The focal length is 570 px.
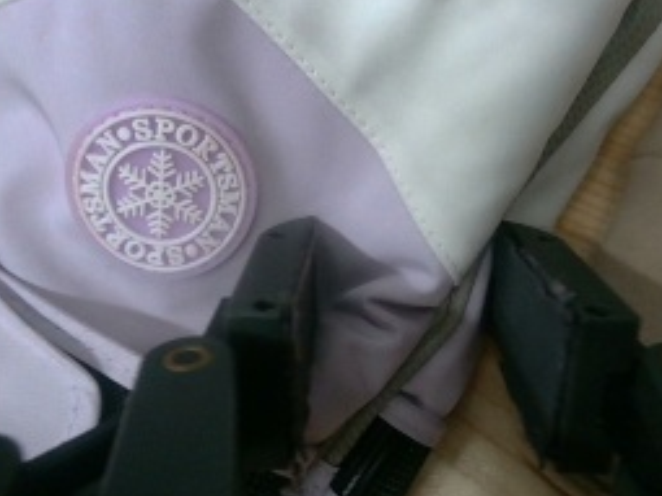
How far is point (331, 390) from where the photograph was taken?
91 millimetres

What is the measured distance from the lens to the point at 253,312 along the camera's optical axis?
0.072 metres

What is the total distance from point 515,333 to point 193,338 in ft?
0.154

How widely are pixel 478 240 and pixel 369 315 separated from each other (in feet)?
0.070

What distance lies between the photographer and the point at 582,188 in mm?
103

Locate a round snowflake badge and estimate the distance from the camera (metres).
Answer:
(162,188), 0.098 metres

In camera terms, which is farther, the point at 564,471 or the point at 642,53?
the point at 642,53

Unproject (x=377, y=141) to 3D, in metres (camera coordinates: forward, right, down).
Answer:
(0.092, 0.008, -0.017)

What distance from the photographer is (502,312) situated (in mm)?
89

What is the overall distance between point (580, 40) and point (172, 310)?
84 millimetres

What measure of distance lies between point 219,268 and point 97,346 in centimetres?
2.7

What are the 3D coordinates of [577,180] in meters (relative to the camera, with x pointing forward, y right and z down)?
(0.100, 0.044, -0.012)

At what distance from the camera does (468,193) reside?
0.290 ft

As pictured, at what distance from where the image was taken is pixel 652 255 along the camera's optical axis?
0.102 metres

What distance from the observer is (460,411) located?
97 mm

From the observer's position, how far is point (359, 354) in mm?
91

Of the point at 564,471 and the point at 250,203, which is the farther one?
the point at 250,203
